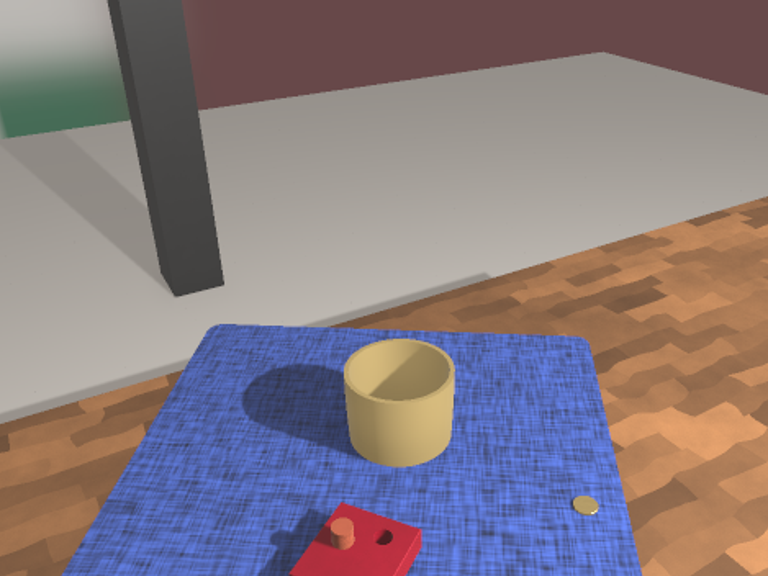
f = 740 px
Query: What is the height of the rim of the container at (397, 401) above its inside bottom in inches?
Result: 3 inches
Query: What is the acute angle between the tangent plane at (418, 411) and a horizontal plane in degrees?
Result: 90 degrees
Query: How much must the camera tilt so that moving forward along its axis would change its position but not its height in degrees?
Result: 29 degrees
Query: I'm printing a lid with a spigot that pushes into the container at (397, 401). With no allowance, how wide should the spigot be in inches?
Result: 4 inches
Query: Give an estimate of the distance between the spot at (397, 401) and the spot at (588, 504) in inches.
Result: 7 inches
